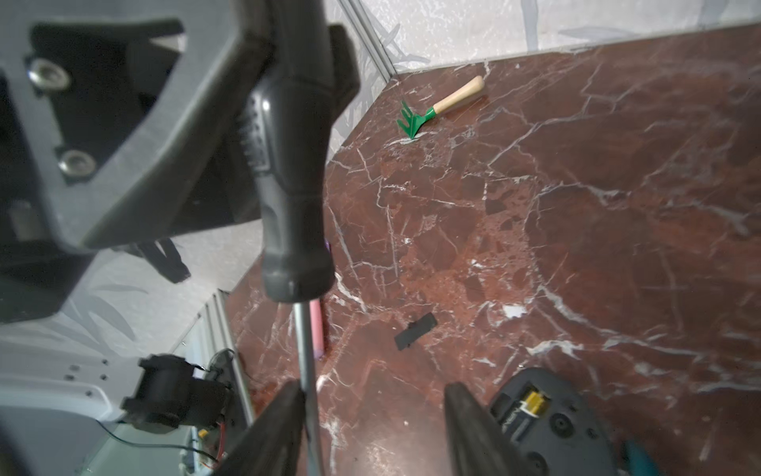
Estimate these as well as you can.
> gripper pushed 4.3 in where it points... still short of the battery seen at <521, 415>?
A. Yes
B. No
B
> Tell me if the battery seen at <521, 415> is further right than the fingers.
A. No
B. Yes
B
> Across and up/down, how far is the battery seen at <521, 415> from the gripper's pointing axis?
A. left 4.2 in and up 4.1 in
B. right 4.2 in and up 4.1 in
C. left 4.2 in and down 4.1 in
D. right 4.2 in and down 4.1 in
D
